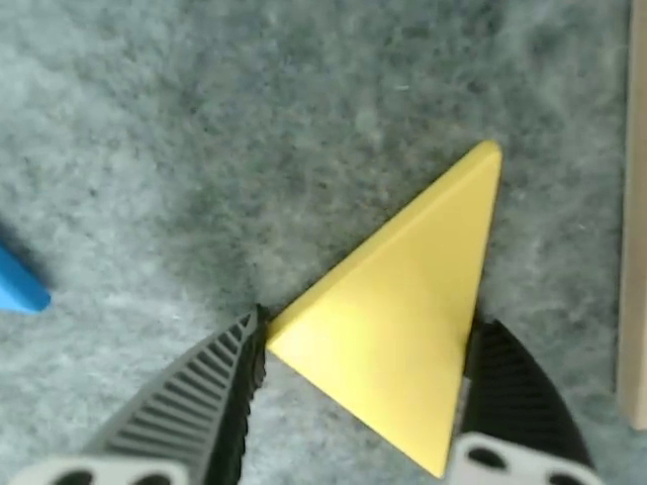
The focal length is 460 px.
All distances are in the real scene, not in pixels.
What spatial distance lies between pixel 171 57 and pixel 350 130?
0.136 ft

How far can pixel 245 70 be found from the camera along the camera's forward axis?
9.9 centimetres

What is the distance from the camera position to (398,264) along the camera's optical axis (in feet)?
0.363

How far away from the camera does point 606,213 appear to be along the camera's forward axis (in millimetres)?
113

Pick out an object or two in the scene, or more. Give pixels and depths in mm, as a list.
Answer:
- yellow triangle (404, 312): 113 mm

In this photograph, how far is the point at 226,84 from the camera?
10.0 cm

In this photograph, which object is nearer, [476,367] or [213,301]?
[476,367]

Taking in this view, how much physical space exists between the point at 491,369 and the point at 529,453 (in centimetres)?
2.4

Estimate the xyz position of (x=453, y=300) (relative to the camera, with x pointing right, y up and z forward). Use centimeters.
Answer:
(3.3, -1.4, 11.4)

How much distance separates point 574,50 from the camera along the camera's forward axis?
0.097 m

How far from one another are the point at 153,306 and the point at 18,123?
5.4 cm

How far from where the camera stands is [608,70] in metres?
0.098

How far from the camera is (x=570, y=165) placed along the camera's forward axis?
10.8 cm

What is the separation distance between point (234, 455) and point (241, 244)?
0.049 metres

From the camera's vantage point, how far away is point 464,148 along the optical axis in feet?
0.349

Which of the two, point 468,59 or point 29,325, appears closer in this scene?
point 468,59

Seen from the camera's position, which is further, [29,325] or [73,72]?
[29,325]

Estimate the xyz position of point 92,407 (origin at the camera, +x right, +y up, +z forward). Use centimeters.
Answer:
(-6.9, -5.0, 13.9)
